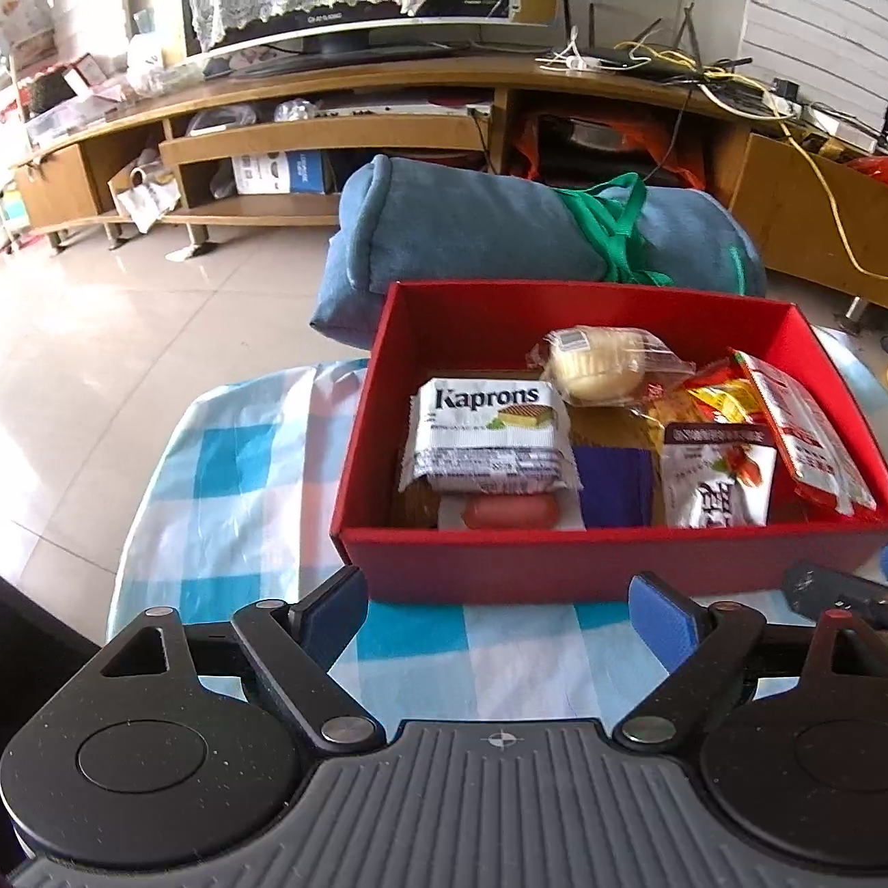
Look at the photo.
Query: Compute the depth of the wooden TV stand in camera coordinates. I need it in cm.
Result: 69.3
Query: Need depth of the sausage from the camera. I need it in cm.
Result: 23.8
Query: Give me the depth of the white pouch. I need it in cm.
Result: 24.0
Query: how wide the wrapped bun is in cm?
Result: 4.6
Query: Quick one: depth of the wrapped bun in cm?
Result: 28.4
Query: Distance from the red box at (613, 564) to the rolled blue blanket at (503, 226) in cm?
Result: 25.3
